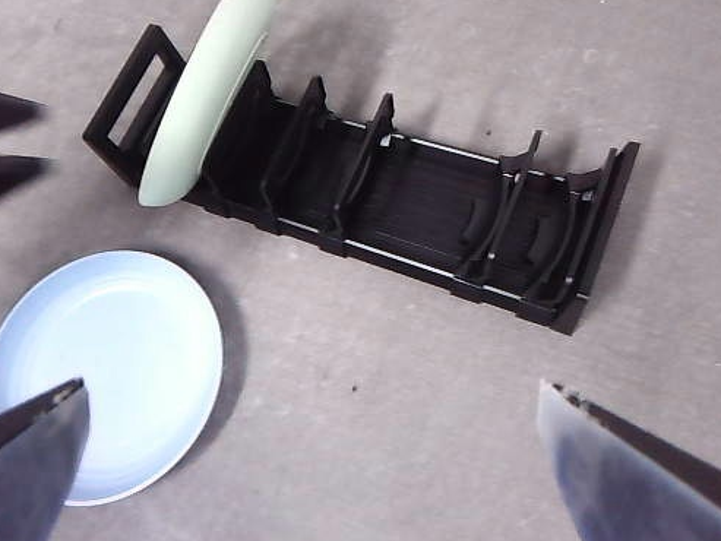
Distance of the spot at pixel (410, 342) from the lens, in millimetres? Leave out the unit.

504

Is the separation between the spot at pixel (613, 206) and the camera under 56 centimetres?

Yes

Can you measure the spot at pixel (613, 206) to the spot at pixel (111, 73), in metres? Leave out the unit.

0.478

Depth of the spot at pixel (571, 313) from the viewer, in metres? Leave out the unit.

0.449

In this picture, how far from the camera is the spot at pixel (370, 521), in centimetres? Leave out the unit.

46.2

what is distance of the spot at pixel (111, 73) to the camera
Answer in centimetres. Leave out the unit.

63.7

